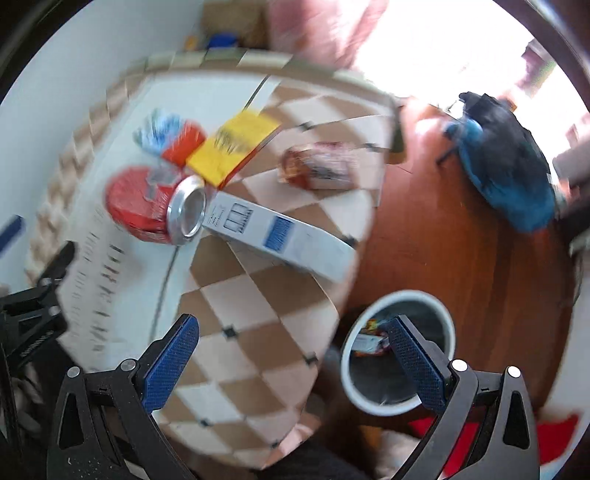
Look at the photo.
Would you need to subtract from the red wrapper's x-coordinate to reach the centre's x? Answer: No.
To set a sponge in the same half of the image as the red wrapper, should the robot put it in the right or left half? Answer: Left.
